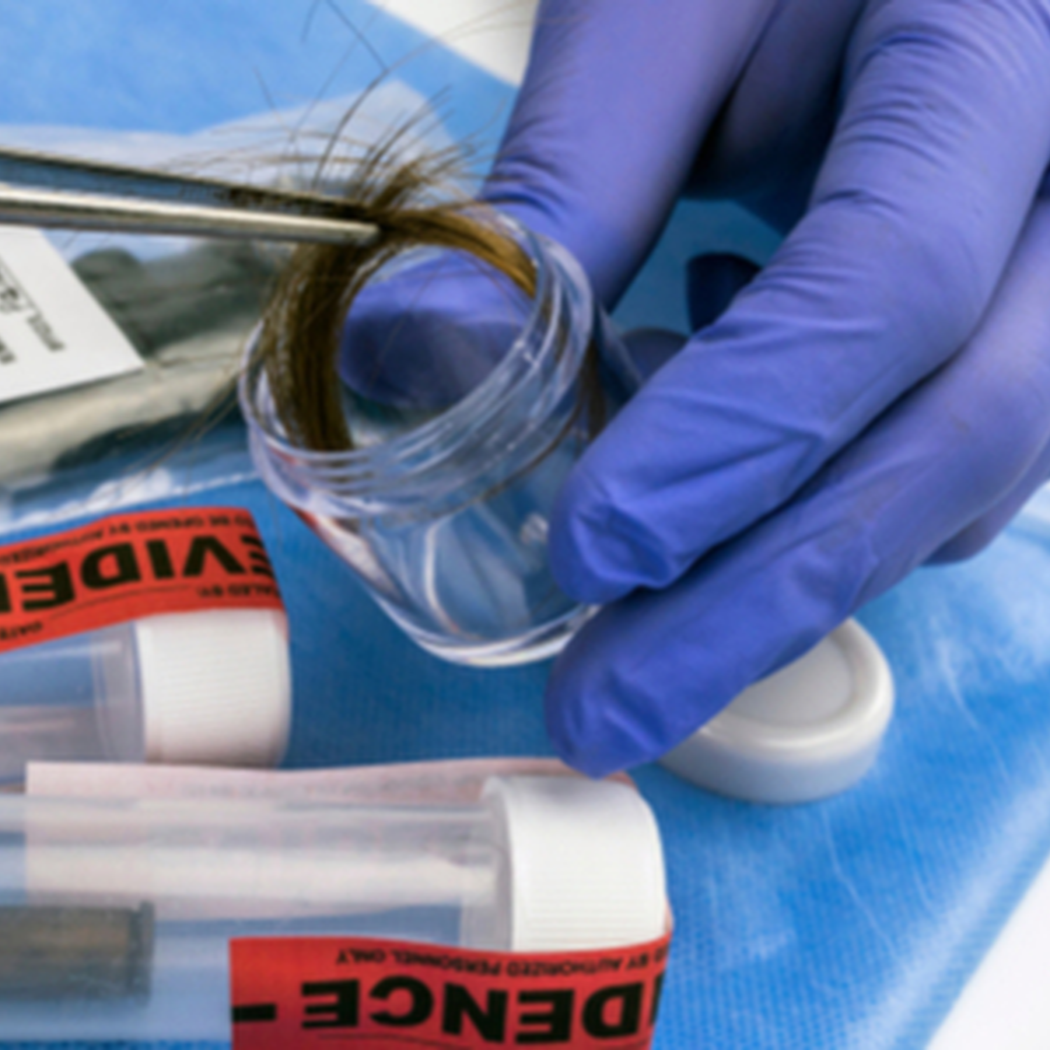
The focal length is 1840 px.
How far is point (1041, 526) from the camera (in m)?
0.324
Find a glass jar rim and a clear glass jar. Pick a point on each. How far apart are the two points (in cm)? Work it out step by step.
Glass jar rim: pixel (449, 418), depth ≈ 21.7 cm
Clear glass jar: pixel (460, 477), depth ≈ 22.5 cm
Offset across the image ≈ 0.7 cm
Depth offset = 22.5 - 21.7 = 0.8 cm
Total distance = √(offset across the image² + depth offset²) = √(0.7² + 0.8²) = 1.1 cm
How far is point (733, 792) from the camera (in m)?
0.267
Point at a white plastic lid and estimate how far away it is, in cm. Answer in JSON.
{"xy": [796, 726], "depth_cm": 26.5}
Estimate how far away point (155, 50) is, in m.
0.354
